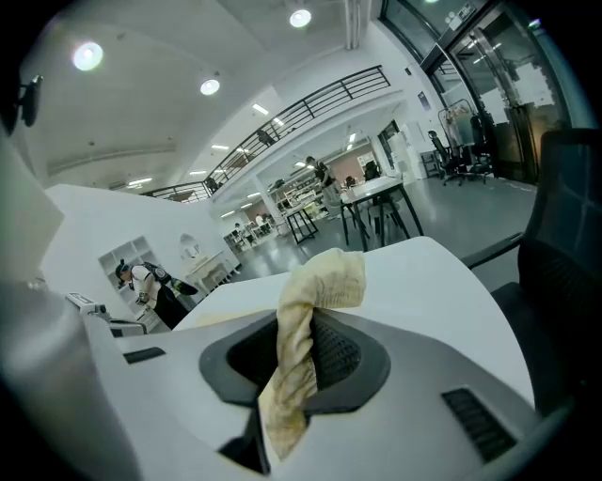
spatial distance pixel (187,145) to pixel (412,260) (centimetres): 796
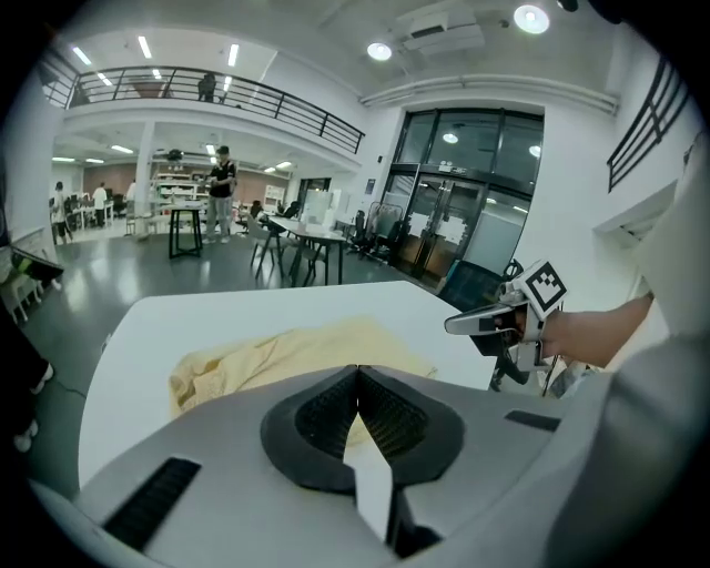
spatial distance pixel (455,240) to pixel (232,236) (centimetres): 501
